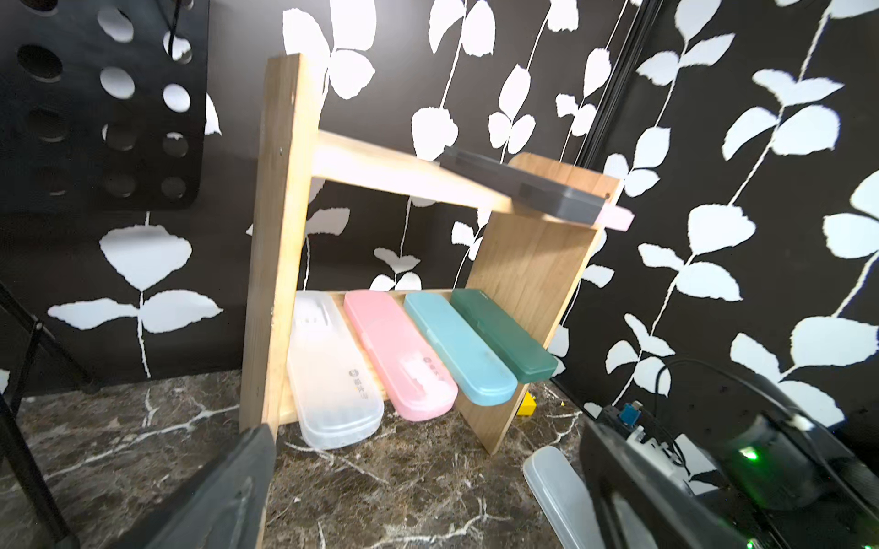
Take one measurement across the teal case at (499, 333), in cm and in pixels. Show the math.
True size ≈ 20.0 cm
Edges: (456, 289), (545, 379)
Size in pixels = sqrt((545 - 456)^2 + (379 - 289)^2) = 127 px
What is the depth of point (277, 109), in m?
0.24
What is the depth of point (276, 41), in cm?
42.7
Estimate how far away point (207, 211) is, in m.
0.47
